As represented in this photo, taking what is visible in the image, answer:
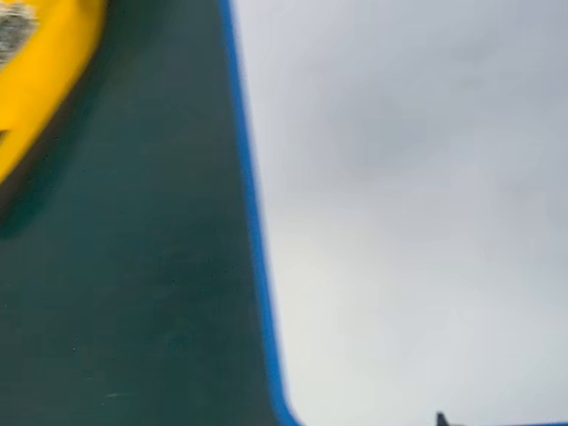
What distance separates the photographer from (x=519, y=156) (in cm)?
20.0

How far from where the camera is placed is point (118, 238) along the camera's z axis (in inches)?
9.88

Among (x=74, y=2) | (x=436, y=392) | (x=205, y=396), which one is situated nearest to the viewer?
(x=436, y=392)

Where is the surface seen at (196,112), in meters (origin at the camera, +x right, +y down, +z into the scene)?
(-0.045, -0.049, 0.249)

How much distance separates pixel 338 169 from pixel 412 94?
0.042 meters

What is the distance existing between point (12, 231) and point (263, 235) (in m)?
0.155

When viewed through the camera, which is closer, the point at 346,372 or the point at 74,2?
the point at 346,372

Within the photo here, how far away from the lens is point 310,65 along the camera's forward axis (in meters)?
0.234

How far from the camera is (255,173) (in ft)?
0.762

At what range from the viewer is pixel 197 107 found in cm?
25.0

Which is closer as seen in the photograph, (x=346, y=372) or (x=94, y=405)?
(x=346, y=372)

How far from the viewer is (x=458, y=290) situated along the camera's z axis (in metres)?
0.198

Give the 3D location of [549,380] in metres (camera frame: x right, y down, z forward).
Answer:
(0.089, 0.053, 0.184)

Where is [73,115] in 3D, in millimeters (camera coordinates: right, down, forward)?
(-122, -53, 274)

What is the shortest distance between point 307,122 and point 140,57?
0.346ft

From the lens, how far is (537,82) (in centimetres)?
20.2

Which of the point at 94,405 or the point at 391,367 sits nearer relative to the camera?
the point at 391,367

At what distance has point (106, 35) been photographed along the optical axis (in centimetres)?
27.8

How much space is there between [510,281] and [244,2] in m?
0.171

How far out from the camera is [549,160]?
0.196 meters

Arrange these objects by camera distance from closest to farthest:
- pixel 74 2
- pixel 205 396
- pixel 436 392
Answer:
pixel 436 392 → pixel 205 396 → pixel 74 2

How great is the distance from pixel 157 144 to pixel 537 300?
17.9 centimetres

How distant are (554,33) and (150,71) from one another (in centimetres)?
18.7
